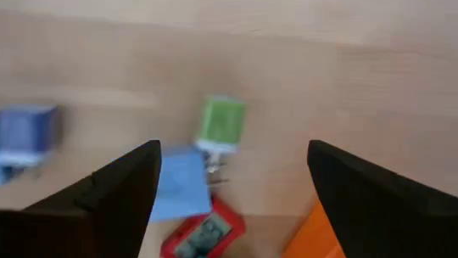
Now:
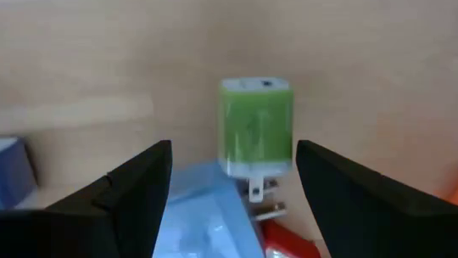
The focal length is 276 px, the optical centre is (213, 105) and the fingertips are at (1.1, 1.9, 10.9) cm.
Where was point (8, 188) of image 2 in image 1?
[42, 138]
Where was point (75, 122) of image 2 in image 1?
[101, 102]
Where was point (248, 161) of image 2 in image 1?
[214, 140]
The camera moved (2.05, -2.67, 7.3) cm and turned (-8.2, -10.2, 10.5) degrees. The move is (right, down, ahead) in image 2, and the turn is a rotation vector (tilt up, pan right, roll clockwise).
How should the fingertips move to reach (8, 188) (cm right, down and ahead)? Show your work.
In image 1: (42, 138)
Lens distortion: small
Corrected for the turn = (42, 138) rotated by (8.2, 10.2, -10.5) degrees = (110, 121)
Parallax in x = 110 − 8 = 102 px
Pixels from centre = 110 − 213 = -103 px
Depth = (focal length × move right − pixels from centre × move ahead) / parallax = (276 × 2.05 − (-103) × 7.3) / 102 = (565.8 − (-751.9)) / 102 = 1317.7 / 102 = 12.9 cm
Right of the camera = (x − centre x) × depth / focal length = (8 − 213) × 12.9 / 276 = -9.6 cm
Down from the camera = (y − centre y) × depth / focal length = (188 − 105) × 12.9 / 276 = 3.9 cm
From the fingertips = (right, down, depth) − fingertips = (-9.6, 3.9, 12.9) − (1.1, 1.9, 10.9) = (-10.7, 2.0, 2.0) cm
Between the fingers? no
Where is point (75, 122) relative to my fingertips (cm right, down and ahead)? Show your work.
In image 1: (101, 102)
Lens distortion: small
Corrected for the turn = (101, 102) rotated by (8.2, 10.2, -10.5) degrees = (152, 79)
Parallax in x = 152 − 75 = 77 px
Pixels from centre = 152 − 213 = -61 px
Depth = (focal length × move right − pixels from centre × move ahead) / parallax = (276 × 2.05 − (-61) × 7.3) / 77 = (565.8 − (-445.3)) / 77 = 1011.1 / 77 = 13.1 cm
Right of the camera = (x − centre x) × depth / focal length = (75 − 213) × 13.1 / 276 = -6.5 cm
Down from the camera = (y − centre y) × depth / focal length = (122 − 105) × 13.1 / 276 = 0.8 cm
From the fingertips = (right, down, depth) − fingertips = (-6.5, 0.8, 13.1) − (1.1, 1.9, 10.9) = (-7.6, -1.1, 2.2) cm
Between the fingers? no
